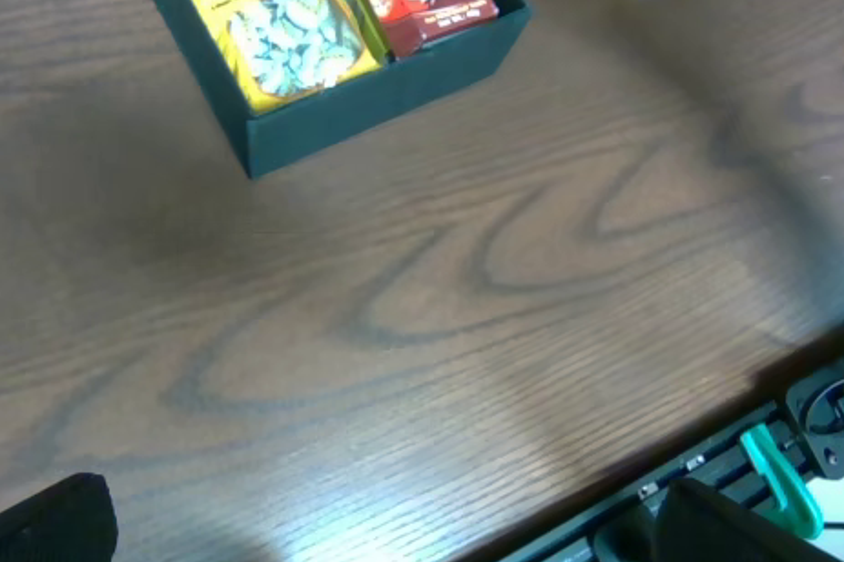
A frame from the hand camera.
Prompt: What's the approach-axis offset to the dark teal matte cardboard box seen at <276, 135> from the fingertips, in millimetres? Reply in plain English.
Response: Along the tool axis, the dark teal matte cardboard box seen at <276, 135> sits beyond the tool tip by 301 mm.

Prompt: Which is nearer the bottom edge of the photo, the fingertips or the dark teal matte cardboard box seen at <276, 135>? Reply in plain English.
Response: The fingertips are nearer the bottom of the photo than the dark teal matte cardboard box seen at <276, 135>.

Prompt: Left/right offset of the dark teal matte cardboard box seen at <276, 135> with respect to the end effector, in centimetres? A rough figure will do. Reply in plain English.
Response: In the left-right direction, the dark teal matte cardboard box seen at <276, 135> is displaced from the claw by 6 cm left.

